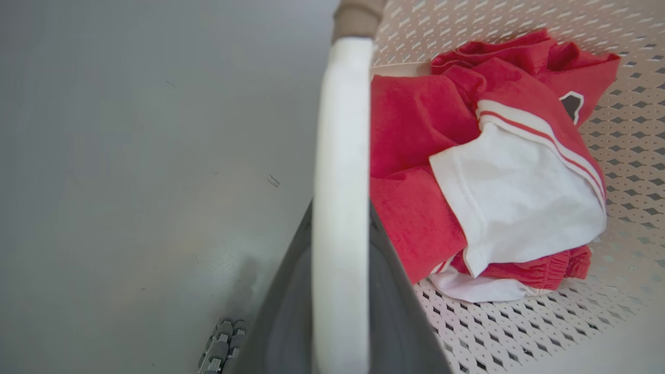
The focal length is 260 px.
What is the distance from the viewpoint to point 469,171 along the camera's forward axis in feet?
0.49

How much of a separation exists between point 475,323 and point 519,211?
0.267 ft

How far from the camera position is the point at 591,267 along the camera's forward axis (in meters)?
0.19

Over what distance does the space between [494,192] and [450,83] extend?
7.3 centimetres

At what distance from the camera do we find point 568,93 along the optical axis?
0.543ft

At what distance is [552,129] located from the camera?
0.15 m

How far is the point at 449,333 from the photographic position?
0.16 metres

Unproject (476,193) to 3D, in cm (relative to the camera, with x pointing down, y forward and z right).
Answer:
(1.0, 15.6, 9.1)

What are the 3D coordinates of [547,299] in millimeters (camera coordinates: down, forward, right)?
(89, 177, 158)

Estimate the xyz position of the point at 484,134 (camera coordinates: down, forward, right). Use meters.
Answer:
(-0.025, 0.141, 0.087)

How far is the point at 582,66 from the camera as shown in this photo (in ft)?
0.52

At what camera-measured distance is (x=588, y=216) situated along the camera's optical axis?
0.16m

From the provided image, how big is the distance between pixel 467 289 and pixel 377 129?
0.14 meters

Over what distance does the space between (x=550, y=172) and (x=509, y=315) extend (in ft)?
0.33

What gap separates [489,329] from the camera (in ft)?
0.53

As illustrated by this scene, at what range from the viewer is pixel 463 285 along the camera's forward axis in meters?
0.19

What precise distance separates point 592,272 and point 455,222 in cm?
13.6

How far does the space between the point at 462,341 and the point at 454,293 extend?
3.5 centimetres
